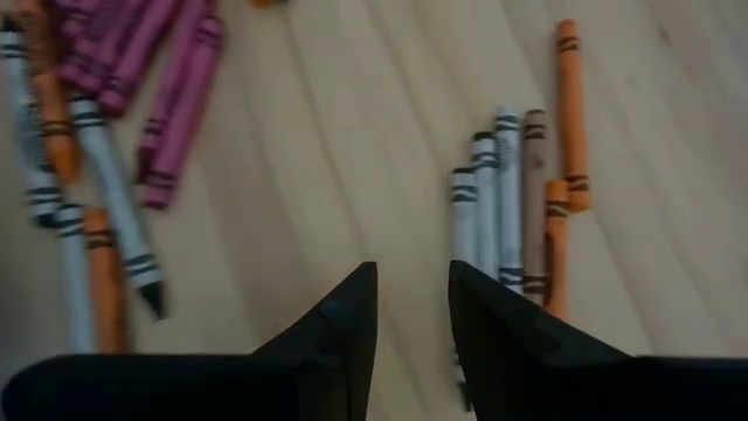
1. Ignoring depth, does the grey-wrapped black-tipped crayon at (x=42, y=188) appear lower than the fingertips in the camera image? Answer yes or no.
No.
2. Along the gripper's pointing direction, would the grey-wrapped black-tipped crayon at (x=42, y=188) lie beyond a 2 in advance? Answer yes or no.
no
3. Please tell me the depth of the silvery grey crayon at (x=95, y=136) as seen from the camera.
The depth is 5.7 in.
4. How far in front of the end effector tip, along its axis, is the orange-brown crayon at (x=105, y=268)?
Roughly 0.9 in.
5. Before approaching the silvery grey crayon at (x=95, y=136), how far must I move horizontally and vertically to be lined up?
Jog 4.7 in left and 1.3 in up.
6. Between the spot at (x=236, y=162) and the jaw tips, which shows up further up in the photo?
The spot at (x=236, y=162) is further up in the photo.
